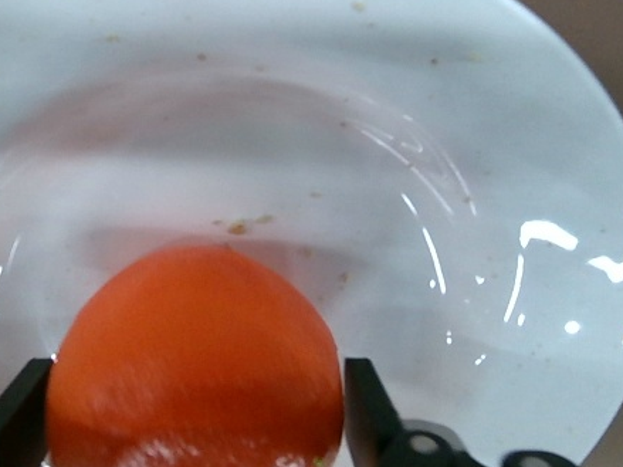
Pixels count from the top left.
Operator: Do you know how far the fingertips are from the orange? Spell it out.
Robot: Five centimetres.
